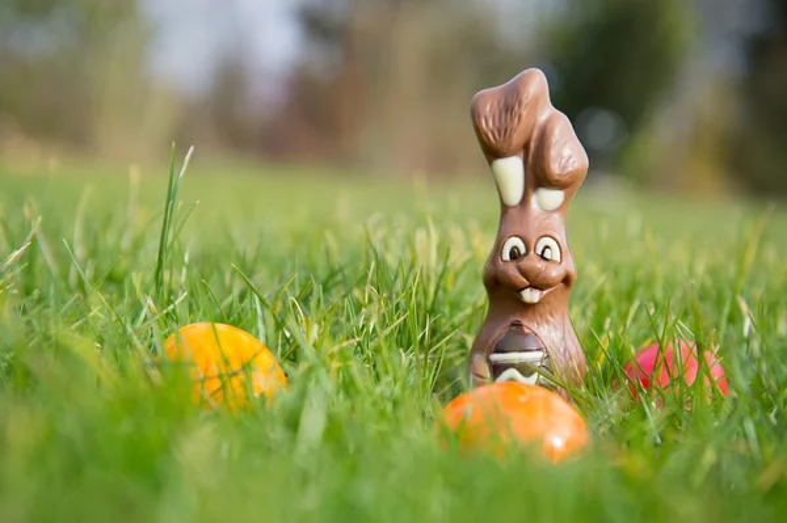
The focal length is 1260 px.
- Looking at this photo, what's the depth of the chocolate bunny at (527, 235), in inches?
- 23.4in
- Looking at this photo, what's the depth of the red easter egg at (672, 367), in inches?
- 23.2in
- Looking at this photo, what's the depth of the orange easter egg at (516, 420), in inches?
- 20.3in
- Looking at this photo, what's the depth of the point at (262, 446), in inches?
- 19.5in
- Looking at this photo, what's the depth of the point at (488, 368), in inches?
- 23.4in
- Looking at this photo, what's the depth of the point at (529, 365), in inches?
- 23.2in
